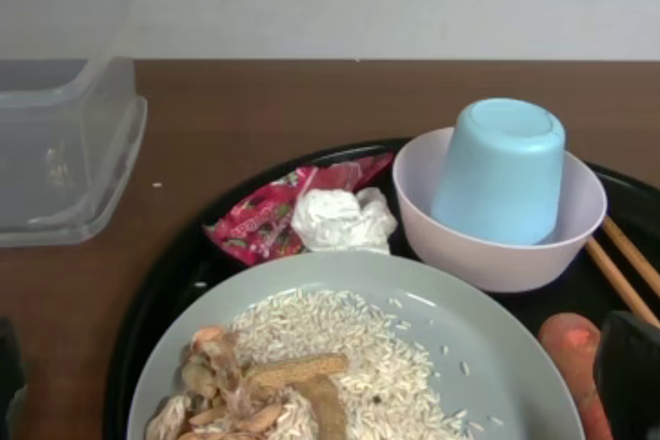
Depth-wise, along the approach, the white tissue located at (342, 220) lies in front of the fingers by 22.0 centimeters.
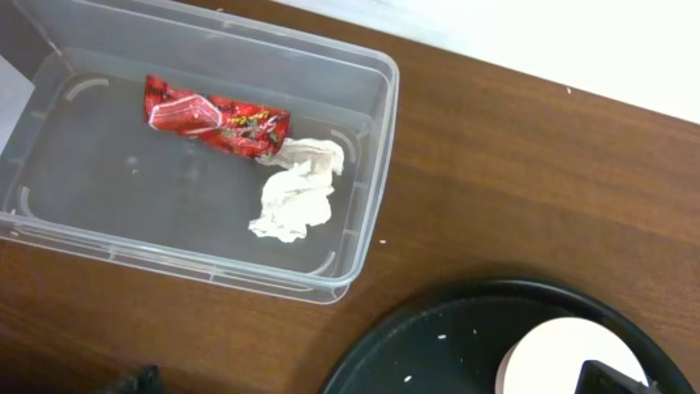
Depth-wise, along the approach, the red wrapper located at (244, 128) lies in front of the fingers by 31.3 centimeters.
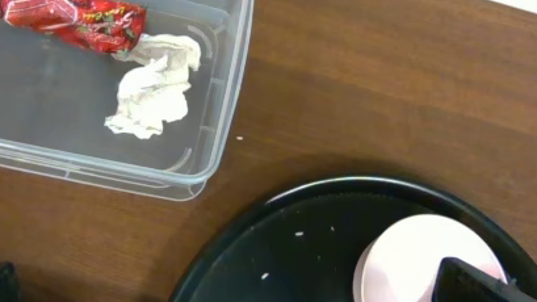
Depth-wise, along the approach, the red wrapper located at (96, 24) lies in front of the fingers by 31.3 centimeters.
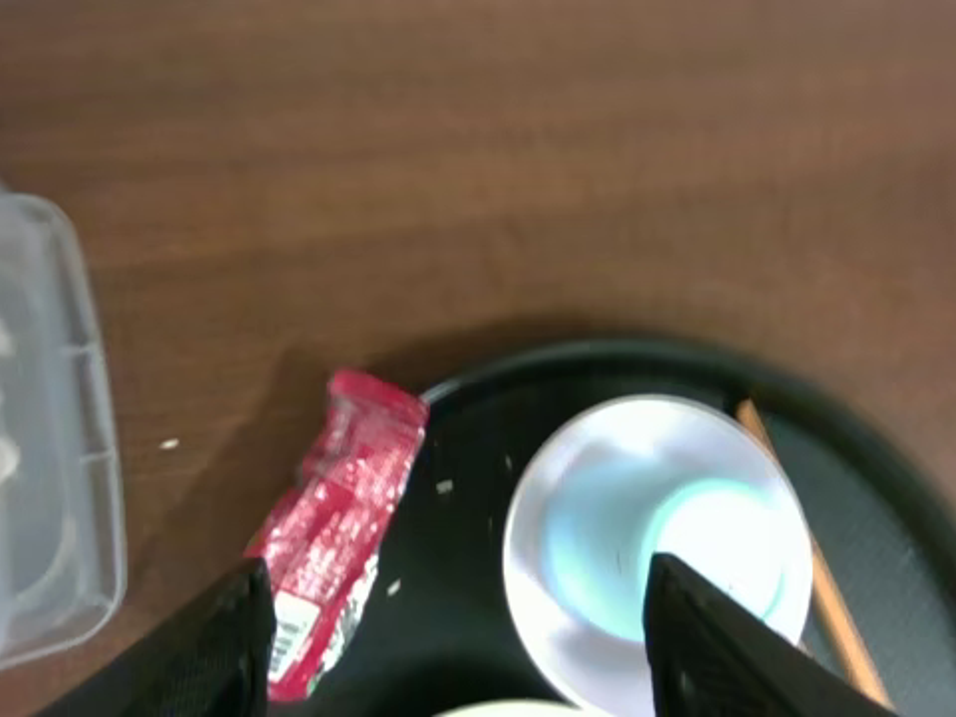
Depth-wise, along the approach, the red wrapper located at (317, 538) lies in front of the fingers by 12.1 centimeters.
